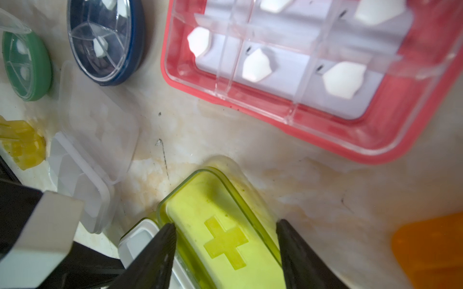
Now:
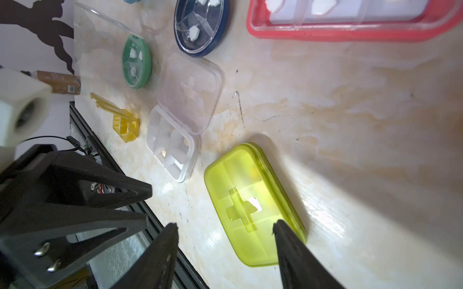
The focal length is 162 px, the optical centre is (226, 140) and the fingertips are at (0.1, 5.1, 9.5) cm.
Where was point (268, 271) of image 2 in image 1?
out of view
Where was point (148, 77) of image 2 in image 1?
[48, 86]
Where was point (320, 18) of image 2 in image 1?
[253, 83]
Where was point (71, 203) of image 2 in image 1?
out of view
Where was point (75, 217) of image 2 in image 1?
out of view
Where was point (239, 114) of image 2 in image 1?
[163, 167]
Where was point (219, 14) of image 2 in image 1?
[126, 36]
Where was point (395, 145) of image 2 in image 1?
[321, 248]
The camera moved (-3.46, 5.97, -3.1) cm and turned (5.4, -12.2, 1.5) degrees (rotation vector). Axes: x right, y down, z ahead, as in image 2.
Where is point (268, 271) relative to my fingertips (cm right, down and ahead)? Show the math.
In image 1: out of view, so can't triangulate
Depth ≈ 16.7 cm
Right of the camera ≈ 4.4 cm
Down from the camera ≈ 12.6 cm
Offset = (right, down, depth) - fingertips = (4.4, 12.6, 16.7) - (0.1, 5.1, 9.5) = (4.3, 7.5, 7.2) cm
Between the fingers? no
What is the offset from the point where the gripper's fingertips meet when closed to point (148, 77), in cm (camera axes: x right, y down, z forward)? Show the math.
In image 1: (48, 86)
Lens distortion: small
Corrected for the turn = (48, 86) rotated by (-5.4, 12.2, -1.5) degrees = (112, 114)
Disparity in y = 114 - 77 = 37 px
Pixels from centre = 114 - 140 = -26 px
Depth = (focal length × move down - pixels from centre × move ahead) / disparity = (162 × 5.97 - (-26) × (-3.1)) / 37 = (967.14 - 80.6) / 37 = 886.54 / 37 = 24.0 cm
Right of the camera ≈ -11.5 cm
Down from the camera ≈ -8.7 cm
Offset = (right, down, depth) - fingertips = (-11.5, -8.7, 24.0) - (0.1, 5.1, 9.5) = (-11.6, -13.8, 14.5) cm
Between the fingers? no
